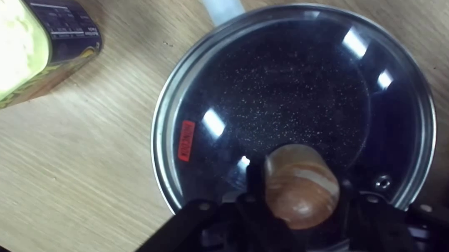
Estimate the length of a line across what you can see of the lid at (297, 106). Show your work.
Actual size ≈ 15.7 cm
Opposite edges: (156, 109), (432, 104)
Size in the image = √((432 − 156)² + (109 − 104)²) = 276 px
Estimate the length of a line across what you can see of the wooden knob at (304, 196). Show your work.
Actual size ≈ 4.2 cm
Opposite edges: (275, 150), (321, 222)
Size in the image = √((321 − 275)² + (222 − 150)²) = 85 px
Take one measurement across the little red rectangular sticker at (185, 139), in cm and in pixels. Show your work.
Actual size ≈ 2.4 cm
Opposite edges: (182, 160), (189, 120)
Size in the image = √((189 − 182)² + (160 − 120)²) = 41 px
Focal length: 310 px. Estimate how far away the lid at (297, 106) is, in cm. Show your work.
Depth = focal length × actual size ÷ size in the image = 310 × 15.7 ÷ 276 = 17.6 cm
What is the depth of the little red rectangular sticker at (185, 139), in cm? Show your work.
Depth = focal length × actual size ÷ size in the image = 310 × 2.4 ÷ 41 = 18.1 cm
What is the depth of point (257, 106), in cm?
17.6
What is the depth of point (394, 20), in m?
0.25
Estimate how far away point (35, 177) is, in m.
0.30
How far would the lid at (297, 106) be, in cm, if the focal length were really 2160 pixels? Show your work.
Depth = focal length × actual size ÷ size in the image = 2160 × 15.7 ÷ 276 = 122.9 cm
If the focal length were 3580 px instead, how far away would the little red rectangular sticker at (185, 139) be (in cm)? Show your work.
Depth = focal length × actual size ÷ size in the image = 3580 × 2.4 ÷ 41 = 209.6 cm
